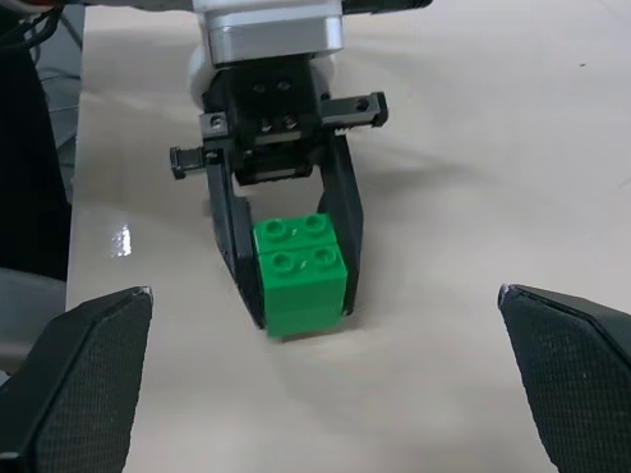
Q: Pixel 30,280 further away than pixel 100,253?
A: Yep.
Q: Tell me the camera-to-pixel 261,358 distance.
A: 19.9 cm.
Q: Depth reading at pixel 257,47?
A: 15.9 cm.
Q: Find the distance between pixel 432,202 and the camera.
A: 24.9 cm.
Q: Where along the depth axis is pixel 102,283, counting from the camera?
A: 22.5 cm.
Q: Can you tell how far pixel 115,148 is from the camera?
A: 28.4 cm.
